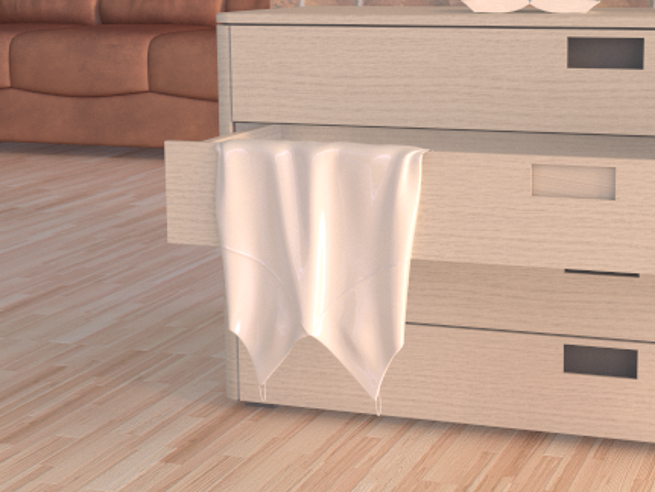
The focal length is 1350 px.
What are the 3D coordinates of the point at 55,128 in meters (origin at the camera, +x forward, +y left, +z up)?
(4.91, 0.97, 0.43)

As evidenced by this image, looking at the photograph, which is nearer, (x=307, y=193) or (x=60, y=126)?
(x=307, y=193)

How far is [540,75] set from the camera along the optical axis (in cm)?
183

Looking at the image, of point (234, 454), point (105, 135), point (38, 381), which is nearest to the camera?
point (234, 454)

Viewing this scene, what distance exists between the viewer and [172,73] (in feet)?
15.4

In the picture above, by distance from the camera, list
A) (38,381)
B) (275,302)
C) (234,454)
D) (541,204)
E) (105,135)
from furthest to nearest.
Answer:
(105,135) → (38,381) → (234,454) → (275,302) → (541,204)

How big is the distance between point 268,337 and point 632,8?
82 centimetres

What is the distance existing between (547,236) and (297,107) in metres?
0.49

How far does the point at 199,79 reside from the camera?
15.2 feet

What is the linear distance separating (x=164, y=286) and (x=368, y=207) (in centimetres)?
129

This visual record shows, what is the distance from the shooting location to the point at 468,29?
1.86 m

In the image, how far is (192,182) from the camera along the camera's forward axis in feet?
5.99

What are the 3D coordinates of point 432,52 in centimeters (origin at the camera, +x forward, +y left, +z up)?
(188, -15, 27)

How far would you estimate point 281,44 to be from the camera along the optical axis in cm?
197

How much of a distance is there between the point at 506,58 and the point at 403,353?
1.52ft

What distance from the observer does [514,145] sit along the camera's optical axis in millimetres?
2010

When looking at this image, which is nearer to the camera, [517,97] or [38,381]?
[517,97]

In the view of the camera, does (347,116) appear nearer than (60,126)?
Yes

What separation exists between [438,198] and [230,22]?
0.49 m

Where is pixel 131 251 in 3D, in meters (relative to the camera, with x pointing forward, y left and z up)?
(3.31, 0.47, -0.01)

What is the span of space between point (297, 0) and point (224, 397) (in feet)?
2.41

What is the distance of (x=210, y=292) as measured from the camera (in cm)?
288

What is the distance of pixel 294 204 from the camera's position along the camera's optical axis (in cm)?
176
